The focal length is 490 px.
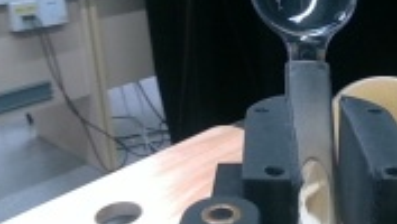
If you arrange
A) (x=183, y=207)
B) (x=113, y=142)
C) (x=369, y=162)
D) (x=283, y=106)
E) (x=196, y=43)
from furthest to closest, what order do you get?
(x=113, y=142) → (x=196, y=43) → (x=183, y=207) → (x=283, y=106) → (x=369, y=162)

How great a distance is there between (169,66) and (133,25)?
247 millimetres

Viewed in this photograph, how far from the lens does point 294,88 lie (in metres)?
0.119

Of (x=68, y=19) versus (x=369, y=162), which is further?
(x=68, y=19)

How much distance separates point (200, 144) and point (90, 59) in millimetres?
1102

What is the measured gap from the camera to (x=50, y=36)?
5.214 ft

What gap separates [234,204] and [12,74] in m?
1.578

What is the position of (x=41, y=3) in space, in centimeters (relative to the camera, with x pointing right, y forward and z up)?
(-46.3, 153.3, 32.6)

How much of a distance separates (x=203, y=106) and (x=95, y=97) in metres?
0.389

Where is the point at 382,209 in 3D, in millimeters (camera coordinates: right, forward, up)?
(29, 74, -16)

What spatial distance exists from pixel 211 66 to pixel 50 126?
0.843 m

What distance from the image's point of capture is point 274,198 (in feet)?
0.254

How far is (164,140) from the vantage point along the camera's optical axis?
1987mm

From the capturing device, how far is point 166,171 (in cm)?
61.5

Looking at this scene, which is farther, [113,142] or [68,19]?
[113,142]

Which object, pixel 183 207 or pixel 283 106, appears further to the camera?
pixel 183 207

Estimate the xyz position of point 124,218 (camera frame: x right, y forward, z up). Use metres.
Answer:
(-0.076, 0.526, -0.112)

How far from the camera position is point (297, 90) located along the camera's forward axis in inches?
4.64

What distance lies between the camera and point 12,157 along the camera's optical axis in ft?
6.598

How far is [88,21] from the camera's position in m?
1.658

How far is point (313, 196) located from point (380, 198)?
0.021 m

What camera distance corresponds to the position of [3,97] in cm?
154.2

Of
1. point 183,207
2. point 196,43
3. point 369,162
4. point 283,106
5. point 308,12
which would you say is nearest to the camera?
point 369,162
